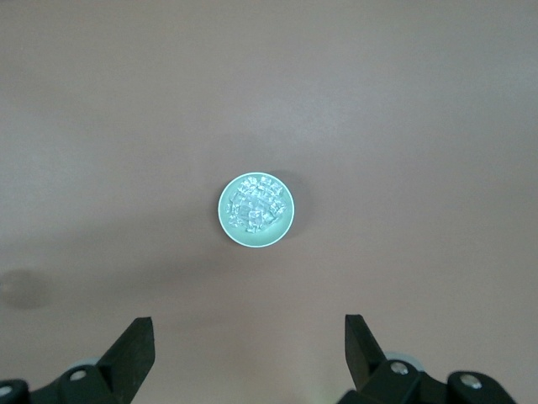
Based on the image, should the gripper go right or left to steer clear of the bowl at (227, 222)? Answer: Right
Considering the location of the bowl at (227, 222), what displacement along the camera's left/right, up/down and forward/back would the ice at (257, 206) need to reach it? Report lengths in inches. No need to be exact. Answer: Left 2 inches, down 1 inch, back 0 inches
